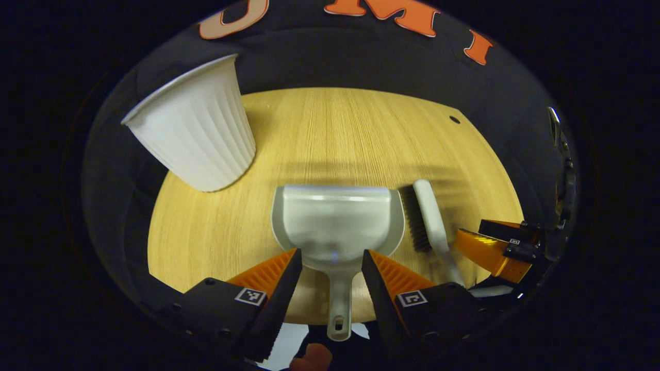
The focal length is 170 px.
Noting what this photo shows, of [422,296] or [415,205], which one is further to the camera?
[415,205]

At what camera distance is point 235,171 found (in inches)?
8.28

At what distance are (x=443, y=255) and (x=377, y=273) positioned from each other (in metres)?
0.124

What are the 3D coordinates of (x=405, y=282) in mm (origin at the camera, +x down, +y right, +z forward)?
(71, 50, 84)

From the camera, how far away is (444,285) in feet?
0.213

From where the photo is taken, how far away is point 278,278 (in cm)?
9.2

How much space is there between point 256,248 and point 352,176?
177 mm

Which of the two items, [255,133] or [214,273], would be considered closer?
[214,273]

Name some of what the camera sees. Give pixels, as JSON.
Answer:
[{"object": "white ribbed garbage bin", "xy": [196, 132]}, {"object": "pale grey dustpan", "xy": [335, 221]}, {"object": "small white broom", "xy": [431, 216]}, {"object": "wooden desktop", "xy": [335, 129]}]

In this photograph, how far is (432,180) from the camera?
247 millimetres

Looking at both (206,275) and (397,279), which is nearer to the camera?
(397,279)

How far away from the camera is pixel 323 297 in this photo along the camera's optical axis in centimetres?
15.8

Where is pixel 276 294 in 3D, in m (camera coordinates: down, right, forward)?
(0.071, -0.031, 0.073)

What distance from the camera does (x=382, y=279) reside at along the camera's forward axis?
9.1 centimetres

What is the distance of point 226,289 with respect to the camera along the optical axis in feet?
0.204

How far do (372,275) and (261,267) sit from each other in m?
0.084

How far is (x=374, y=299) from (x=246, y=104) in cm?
47.5

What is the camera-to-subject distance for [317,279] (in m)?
0.168
